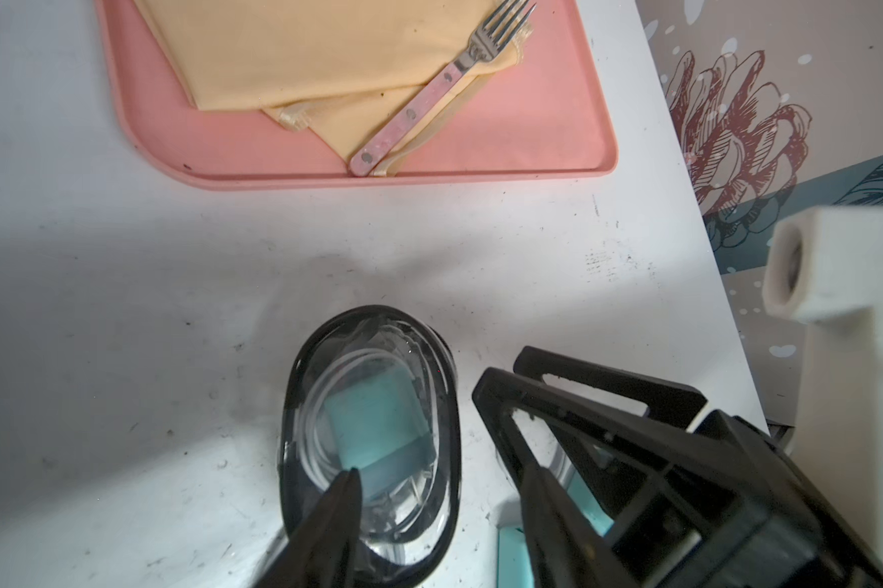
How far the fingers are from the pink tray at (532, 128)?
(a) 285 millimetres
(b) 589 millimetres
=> a
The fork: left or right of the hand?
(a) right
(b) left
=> a
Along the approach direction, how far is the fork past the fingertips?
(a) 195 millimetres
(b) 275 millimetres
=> b
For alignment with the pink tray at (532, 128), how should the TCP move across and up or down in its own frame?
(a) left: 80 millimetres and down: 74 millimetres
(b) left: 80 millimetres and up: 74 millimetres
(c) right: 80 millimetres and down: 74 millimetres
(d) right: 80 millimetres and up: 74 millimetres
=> d
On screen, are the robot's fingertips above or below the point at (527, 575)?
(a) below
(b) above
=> b
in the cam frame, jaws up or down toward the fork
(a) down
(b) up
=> b
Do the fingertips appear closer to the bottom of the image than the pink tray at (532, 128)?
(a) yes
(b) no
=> a
